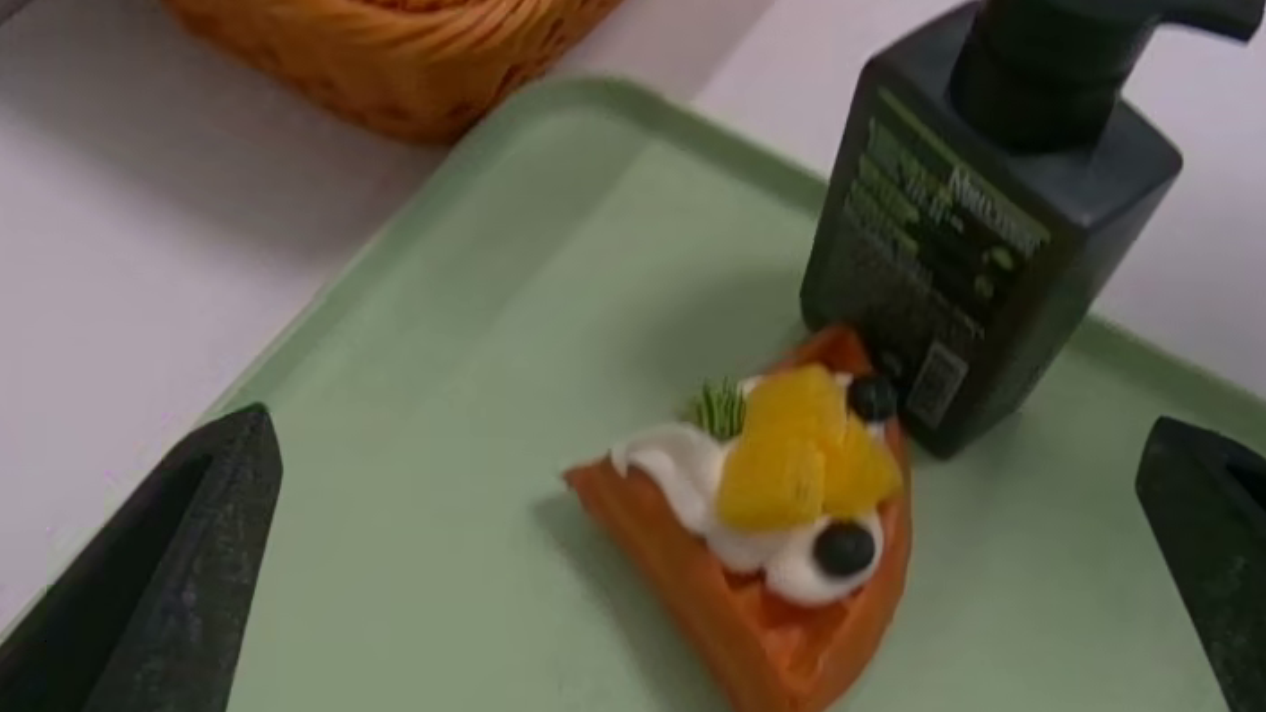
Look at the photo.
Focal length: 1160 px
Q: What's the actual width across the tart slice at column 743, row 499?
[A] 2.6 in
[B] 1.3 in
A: A
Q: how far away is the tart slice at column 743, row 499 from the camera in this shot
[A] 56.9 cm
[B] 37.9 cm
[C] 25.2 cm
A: C
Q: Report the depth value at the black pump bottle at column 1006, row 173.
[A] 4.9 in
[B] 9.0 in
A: B
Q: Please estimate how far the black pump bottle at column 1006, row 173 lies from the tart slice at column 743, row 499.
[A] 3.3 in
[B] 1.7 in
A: A
